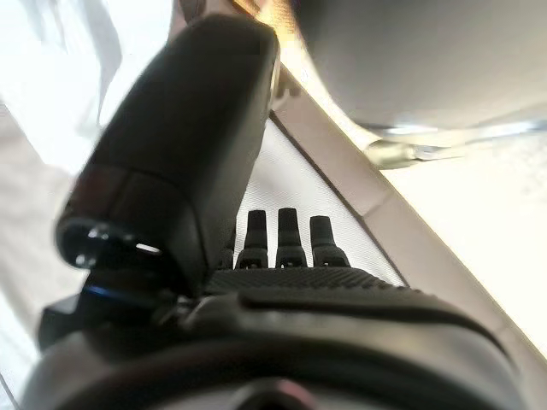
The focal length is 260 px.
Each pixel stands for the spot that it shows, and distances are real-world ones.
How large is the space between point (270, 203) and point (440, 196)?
361 millimetres

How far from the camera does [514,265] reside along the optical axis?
0.466m

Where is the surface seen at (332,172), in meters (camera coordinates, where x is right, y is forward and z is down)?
(0.133, 0.430, -0.051)

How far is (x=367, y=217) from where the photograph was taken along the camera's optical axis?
1.362 feet

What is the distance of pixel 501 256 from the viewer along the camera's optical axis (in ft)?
1.554

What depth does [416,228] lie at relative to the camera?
0.413 m

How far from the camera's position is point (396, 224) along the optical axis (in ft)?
1.359

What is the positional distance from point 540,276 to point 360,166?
39.0cm

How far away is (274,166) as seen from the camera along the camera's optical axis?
40.8 cm

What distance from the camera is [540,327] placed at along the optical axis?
1.504 ft

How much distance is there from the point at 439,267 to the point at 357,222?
14.2 centimetres

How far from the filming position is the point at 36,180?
42.8 cm

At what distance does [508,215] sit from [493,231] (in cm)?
3.7

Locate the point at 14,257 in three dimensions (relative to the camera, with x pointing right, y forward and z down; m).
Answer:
(-0.415, 0.446, 0.095)

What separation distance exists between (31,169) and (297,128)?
17.82 inches

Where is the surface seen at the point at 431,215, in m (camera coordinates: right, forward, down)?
(0.352, 0.510, 0.025)

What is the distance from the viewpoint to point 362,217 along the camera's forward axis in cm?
41.5

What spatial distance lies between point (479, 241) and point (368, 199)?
25.8 centimetres
